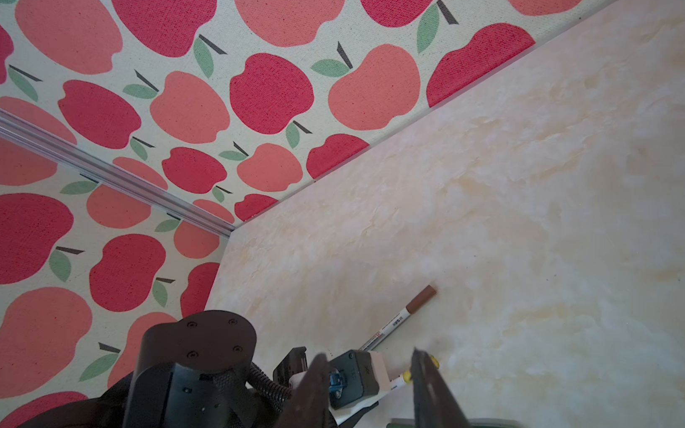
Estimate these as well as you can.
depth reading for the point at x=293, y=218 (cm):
68.0
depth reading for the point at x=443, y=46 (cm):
44.1
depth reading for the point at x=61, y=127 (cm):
71.1
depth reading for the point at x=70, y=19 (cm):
51.1
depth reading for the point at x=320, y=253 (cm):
54.3
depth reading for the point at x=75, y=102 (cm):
64.8
